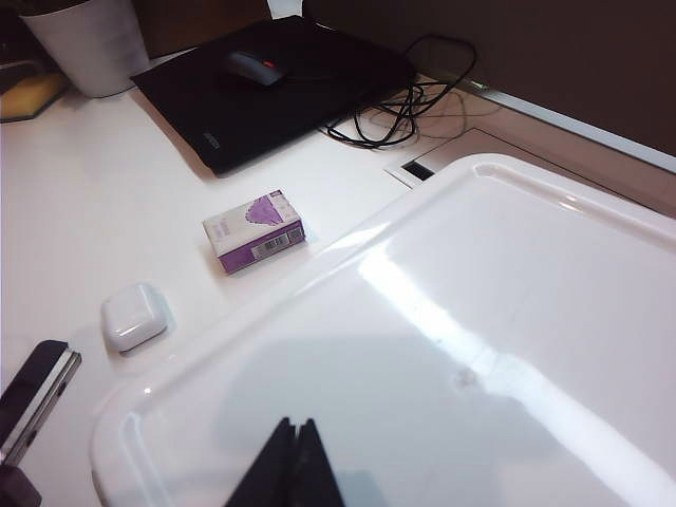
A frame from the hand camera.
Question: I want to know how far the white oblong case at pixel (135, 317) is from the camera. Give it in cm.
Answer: 36.2 centimeters

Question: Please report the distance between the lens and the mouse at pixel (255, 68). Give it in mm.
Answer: 613 millimeters

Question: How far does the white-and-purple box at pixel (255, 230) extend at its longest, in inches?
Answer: 3.0 inches

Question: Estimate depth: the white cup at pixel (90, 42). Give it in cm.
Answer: 71.7 centimeters

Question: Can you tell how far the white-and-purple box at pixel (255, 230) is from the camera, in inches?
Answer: 15.7 inches

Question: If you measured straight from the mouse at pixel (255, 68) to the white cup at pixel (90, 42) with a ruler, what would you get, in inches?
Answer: 11.6 inches

